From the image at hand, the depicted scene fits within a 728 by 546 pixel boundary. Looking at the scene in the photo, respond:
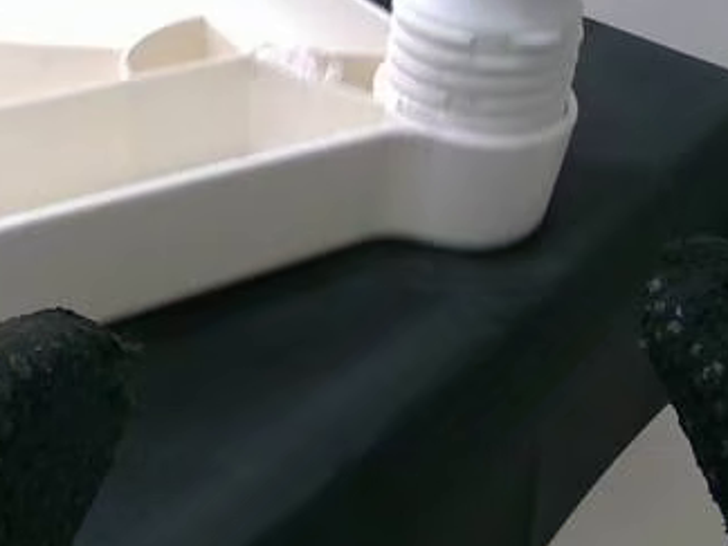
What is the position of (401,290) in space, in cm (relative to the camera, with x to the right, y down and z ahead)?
(1.1, 0.5, 26.3)

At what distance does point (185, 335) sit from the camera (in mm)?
237

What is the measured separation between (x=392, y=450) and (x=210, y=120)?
11.6 centimetres

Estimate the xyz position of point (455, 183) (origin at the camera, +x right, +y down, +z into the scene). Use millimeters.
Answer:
(26, -25, 259)

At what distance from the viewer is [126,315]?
0.772 feet

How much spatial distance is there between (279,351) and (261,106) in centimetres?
8.5

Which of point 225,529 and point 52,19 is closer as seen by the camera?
point 225,529

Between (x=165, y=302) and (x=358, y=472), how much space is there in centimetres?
6.8

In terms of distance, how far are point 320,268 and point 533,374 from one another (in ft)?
0.23

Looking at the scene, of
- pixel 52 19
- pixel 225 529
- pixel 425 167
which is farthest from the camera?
pixel 52 19

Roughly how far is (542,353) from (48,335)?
0.674ft

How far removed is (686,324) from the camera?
0.306 feet

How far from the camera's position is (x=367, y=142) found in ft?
0.82

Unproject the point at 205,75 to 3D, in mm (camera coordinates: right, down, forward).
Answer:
(-48, -59, 272)

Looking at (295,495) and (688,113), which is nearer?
(295,495)

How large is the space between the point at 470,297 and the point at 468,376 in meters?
0.03

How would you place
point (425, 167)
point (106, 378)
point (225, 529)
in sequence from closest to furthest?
point (106, 378) → point (225, 529) → point (425, 167)

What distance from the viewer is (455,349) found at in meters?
0.25

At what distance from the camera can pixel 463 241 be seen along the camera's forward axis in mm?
273

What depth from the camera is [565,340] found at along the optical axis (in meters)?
0.28

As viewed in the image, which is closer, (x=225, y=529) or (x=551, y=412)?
(x=225, y=529)

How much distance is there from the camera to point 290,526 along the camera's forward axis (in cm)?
20.6

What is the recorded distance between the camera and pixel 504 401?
10.40 inches
